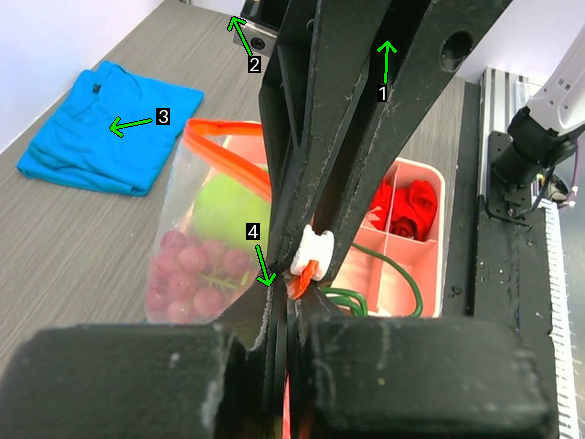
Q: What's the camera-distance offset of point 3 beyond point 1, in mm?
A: My estimate is 477 millimetres.
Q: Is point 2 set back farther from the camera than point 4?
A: Yes
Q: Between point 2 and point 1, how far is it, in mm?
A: Approximately 831 millimetres.
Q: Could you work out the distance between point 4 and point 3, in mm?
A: Looks like 573 millimetres.
